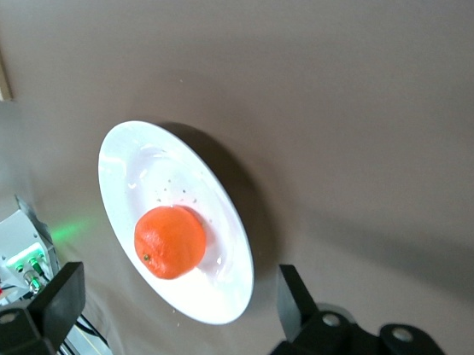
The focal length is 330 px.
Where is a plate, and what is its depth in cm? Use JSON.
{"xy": [149, 169], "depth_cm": 36.0}
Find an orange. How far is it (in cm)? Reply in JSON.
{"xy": [170, 235], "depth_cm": 30.7}
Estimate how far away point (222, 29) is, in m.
0.244
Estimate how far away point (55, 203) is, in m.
0.656
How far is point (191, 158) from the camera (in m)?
0.267
